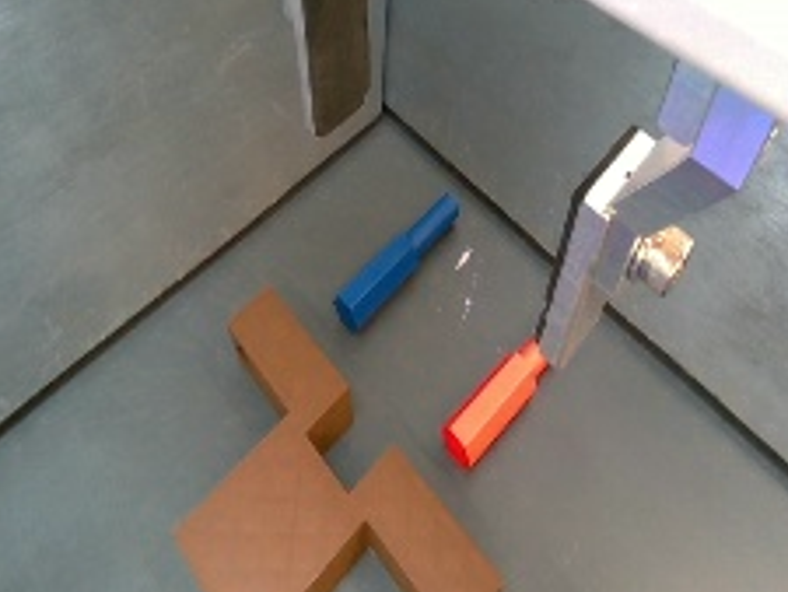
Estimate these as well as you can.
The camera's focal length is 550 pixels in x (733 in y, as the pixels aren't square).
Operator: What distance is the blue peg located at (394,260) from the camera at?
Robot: Approx. 34.3 cm.
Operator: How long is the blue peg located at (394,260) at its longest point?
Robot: Approx. 10.1 cm.
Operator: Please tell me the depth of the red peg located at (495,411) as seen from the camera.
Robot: Approx. 29.7 cm.
